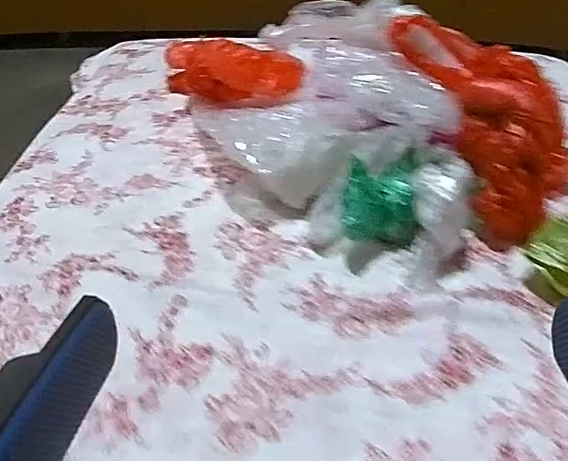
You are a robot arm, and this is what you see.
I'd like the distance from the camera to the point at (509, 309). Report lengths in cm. I'd say 27.4 centimeters.
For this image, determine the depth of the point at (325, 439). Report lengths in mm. That's 224 millimeters.
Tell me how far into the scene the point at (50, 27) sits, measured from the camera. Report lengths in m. That's 1.763 meters.
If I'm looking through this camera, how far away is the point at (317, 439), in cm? The point at (317, 439) sits about 22.4 centimeters away.
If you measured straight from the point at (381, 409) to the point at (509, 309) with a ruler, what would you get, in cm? Roughly 9.8 centimeters.
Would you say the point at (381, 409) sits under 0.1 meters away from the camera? Nope
